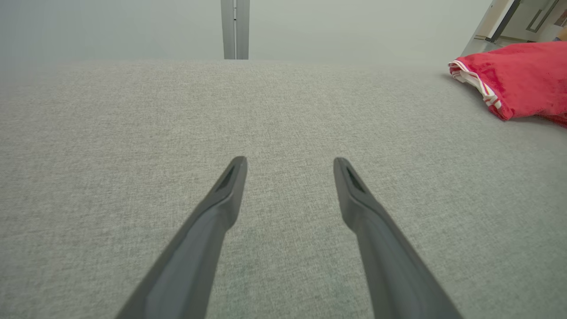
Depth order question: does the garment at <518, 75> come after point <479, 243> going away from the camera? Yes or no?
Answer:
yes
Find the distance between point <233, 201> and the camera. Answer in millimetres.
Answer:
80 mm
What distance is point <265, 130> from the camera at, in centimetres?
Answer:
20.7 cm
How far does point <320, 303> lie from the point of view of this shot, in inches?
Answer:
4.6 in
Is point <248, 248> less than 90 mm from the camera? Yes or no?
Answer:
no
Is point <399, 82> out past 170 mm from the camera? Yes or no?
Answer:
yes
